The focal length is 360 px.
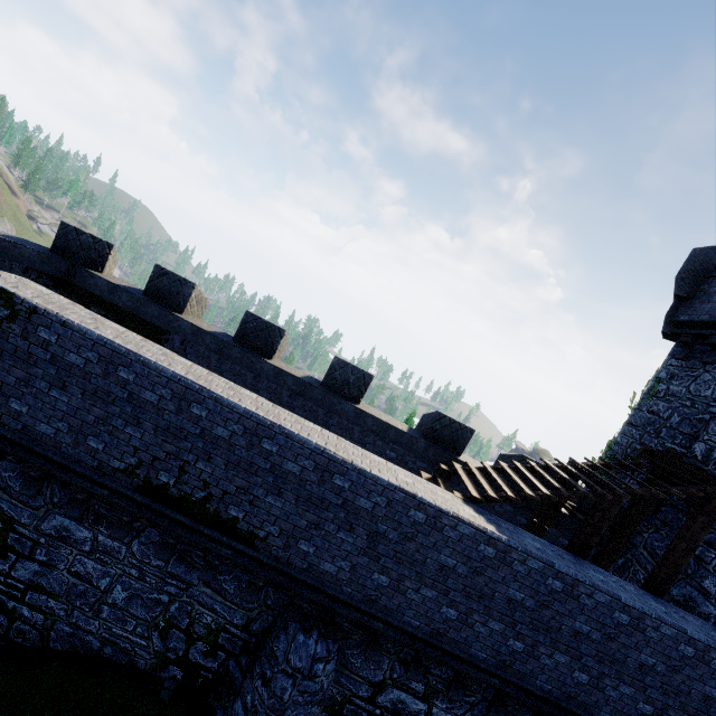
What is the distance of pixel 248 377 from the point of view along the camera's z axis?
10.7m

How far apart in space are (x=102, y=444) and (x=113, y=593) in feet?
11.7

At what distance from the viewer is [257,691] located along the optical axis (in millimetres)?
7078

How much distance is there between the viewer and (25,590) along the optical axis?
7734mm

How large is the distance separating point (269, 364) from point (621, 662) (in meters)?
10.5

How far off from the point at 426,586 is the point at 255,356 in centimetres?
724

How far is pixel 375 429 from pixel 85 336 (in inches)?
291

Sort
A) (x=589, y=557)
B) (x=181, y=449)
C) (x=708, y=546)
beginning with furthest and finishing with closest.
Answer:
(x=589, y=557) → (x=708, y=546) → (x=181, y=449)

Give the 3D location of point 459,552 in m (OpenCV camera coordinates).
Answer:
(1.96, 3.76, 6.94)

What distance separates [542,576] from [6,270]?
14775 millimetres

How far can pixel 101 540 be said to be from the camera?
757 cm

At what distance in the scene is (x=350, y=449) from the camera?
7.33m

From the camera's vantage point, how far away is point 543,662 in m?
7.19

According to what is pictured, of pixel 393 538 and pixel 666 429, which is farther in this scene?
pixel 666 429

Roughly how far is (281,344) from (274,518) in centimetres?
546

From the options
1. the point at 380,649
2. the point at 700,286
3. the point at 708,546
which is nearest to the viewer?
the point at 380,649

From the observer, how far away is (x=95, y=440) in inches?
267

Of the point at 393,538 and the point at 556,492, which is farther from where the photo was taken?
the point at 556,492

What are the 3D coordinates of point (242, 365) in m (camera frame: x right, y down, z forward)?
(-3.44, 0.22, 10.62)

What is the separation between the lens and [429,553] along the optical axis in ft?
22.8

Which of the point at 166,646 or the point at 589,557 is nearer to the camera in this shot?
the point at 166,646

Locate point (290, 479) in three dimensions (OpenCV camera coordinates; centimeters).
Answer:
(-129, 231, 681)

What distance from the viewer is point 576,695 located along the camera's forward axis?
7262 millimetres
